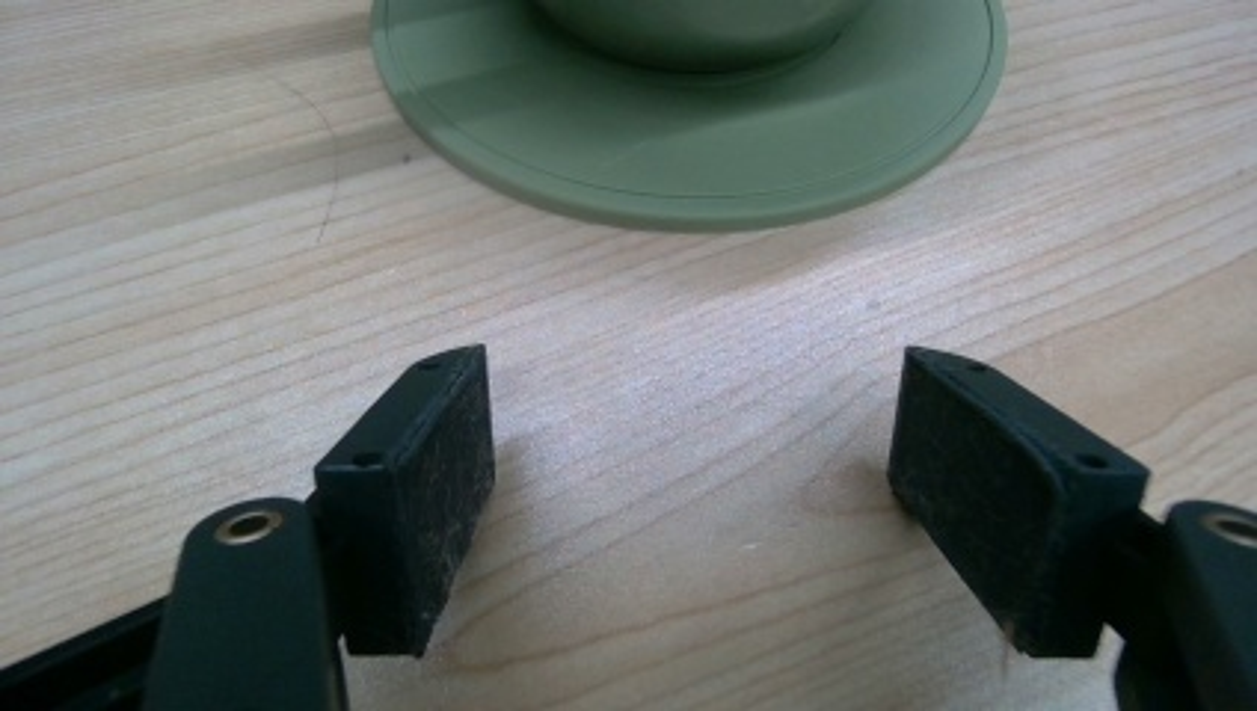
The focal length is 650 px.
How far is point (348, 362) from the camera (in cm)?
11.6
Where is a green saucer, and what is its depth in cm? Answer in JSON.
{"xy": [629, 146], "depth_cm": 13.8}
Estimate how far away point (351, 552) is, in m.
0.07
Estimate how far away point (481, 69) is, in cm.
15.0
